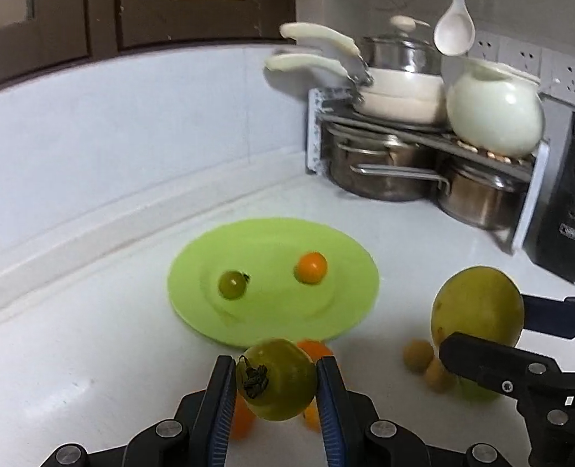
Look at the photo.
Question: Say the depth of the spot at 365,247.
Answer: The spot at 365,247 sits 42.7 centimeters from the camera.

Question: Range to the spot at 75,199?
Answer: The depth of the spot at 75,199 is 36.8 centimeters.

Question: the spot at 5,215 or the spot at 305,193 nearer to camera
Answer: When the spot at 5,215 and the spot at 305,193 are compared by distance to the camera, the closer is the spot at 5,215.

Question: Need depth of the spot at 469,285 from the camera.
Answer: The spot at 469,285 lies at roughly 13.6 centimeters from the camera.

